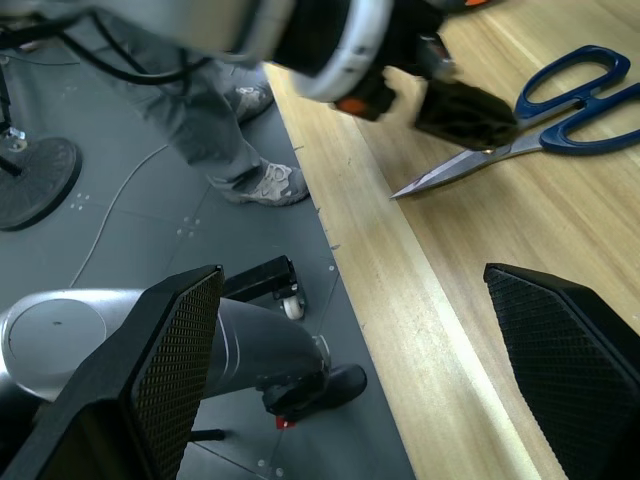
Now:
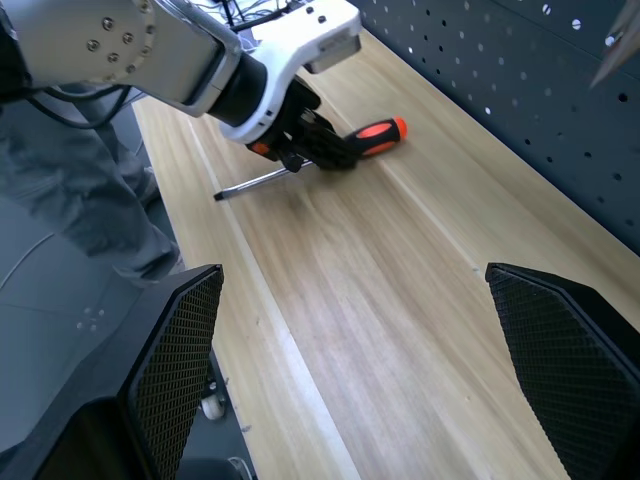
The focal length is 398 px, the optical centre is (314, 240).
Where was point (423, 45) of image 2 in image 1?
out of view
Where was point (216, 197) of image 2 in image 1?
hidden
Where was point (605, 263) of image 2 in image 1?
out of view
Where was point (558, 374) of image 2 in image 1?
on the gripper
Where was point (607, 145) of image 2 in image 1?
out of view
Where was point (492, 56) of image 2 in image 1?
out of view
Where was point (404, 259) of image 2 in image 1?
hidden
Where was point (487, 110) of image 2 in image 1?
out of view
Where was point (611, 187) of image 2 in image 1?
out of view
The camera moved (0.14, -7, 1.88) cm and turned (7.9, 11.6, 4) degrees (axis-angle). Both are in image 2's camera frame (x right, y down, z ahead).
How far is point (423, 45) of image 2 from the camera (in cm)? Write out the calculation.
In image 1: out of view, so can't triangulate
Depth by eye ≈ 39.2 cm
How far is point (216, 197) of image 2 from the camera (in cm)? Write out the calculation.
In image 1: hidden, so can't triangulate
Depth by eye ≈ 35.9 cm
